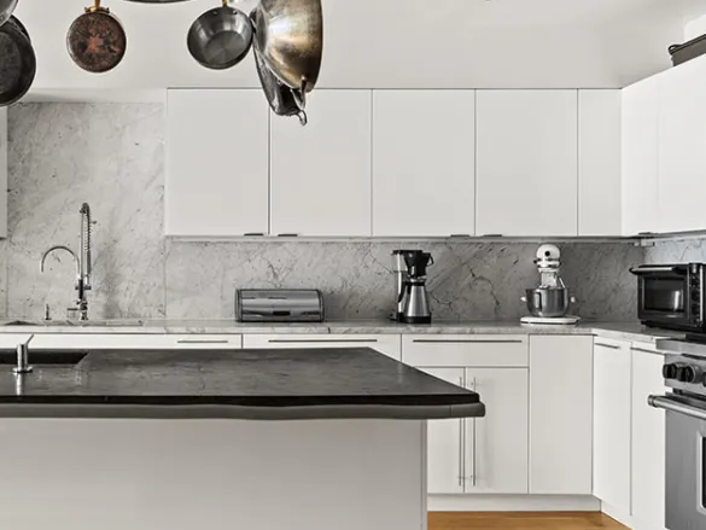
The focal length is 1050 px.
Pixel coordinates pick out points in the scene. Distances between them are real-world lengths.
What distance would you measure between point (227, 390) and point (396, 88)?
3.57 m

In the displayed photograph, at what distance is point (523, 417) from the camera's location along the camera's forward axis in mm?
5336

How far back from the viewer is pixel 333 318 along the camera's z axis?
594 centimetres

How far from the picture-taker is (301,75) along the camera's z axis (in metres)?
2.45

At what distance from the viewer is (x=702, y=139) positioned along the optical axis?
4.79 meters

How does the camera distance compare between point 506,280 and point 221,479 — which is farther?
point 506,280

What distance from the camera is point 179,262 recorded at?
19.2ft

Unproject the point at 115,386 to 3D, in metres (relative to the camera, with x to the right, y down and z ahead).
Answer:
(-0.56, 0.29, 2.40)

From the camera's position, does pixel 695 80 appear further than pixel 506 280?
No

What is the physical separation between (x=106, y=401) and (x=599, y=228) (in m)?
4.04

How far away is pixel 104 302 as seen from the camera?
5.79 m

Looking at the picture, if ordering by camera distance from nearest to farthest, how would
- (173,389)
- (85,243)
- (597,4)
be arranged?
(173,389), (597,4), (85,243)

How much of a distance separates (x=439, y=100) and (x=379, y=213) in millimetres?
673

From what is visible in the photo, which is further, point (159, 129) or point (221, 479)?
point (159, 129)

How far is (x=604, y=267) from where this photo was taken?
617cm

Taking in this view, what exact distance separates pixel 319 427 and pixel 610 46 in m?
3.46

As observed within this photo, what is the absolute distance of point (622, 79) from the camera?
576 centimetres

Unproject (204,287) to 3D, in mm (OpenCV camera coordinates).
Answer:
(-848, 130, 5889)

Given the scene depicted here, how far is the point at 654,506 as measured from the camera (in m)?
4.71

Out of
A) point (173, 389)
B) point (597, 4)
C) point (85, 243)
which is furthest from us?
point (85, 243)

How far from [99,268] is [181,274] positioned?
467 millimetres

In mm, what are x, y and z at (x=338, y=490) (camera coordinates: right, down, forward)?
(-42, 559, 2619)

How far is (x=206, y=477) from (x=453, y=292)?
3613mm
